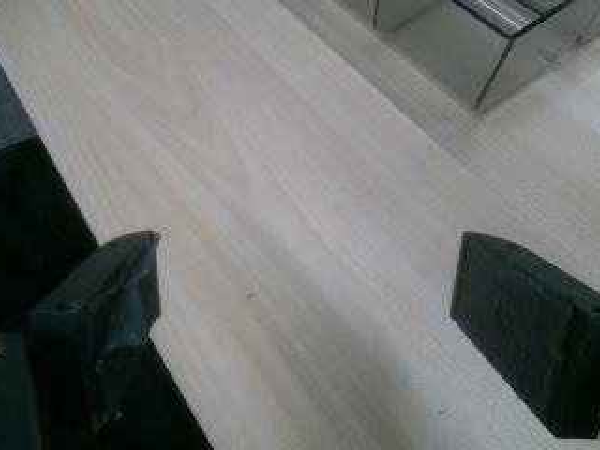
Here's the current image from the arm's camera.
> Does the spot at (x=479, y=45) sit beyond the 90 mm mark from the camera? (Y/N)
Y.
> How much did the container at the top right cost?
Can't tell from the photo.
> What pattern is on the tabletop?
It has a pale wood-grain pattern with long, flowing lines.
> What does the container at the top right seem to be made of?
It seems to be made of clear, smoky-tinted plastic.
